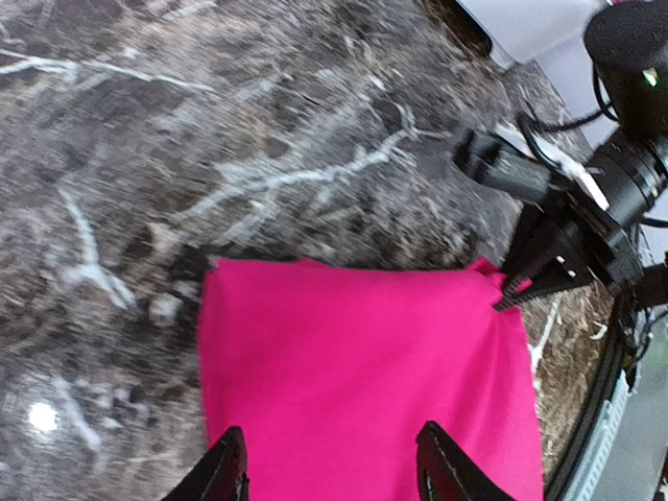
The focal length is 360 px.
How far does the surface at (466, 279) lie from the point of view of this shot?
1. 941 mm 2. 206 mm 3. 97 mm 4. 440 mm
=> 2. 206 mm
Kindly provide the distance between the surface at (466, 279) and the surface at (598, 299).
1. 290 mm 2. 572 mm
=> 1. 290 mm
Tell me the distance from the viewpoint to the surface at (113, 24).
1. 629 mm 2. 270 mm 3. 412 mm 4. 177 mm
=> 4. 177 mm
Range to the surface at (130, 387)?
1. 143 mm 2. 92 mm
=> 1. 143 mm
